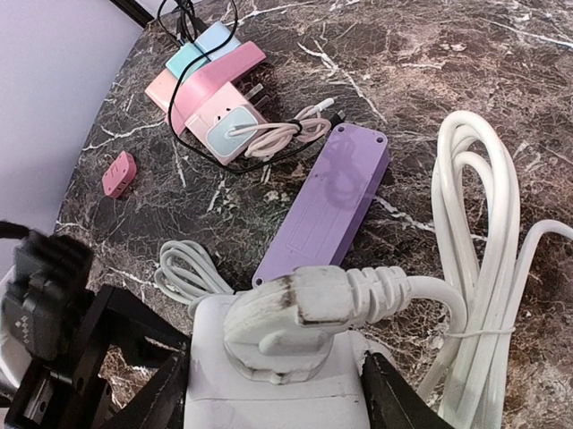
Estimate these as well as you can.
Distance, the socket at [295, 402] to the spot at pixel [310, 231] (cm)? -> Around 16.2 cm.
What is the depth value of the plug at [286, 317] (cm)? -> Around 7.3 cm.
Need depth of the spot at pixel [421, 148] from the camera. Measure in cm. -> Around 24.7 cm.
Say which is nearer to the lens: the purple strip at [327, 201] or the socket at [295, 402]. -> The socket.
